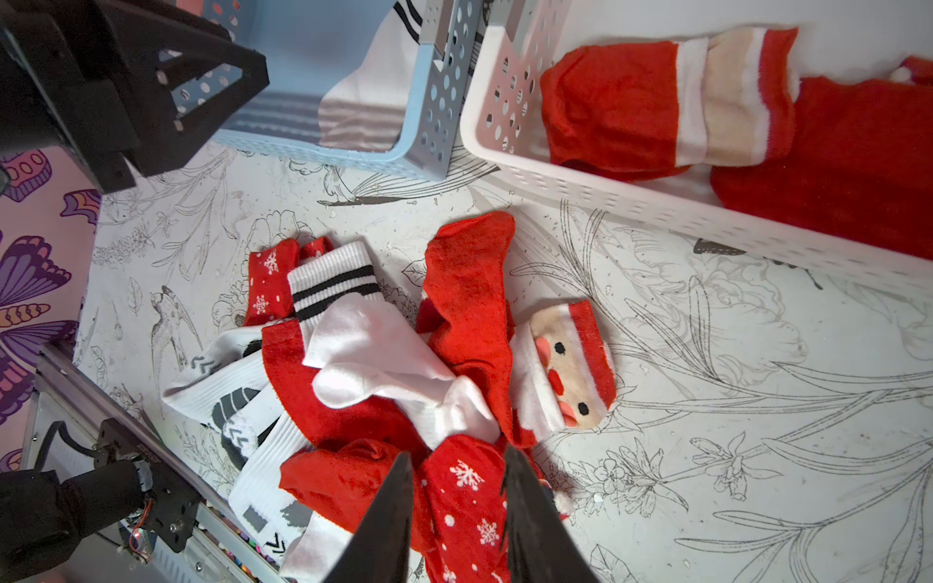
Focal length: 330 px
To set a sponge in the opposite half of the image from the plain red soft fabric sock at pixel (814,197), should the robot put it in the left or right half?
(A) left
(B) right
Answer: (A) left
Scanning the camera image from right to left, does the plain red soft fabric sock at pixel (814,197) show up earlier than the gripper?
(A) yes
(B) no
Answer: (A) yes
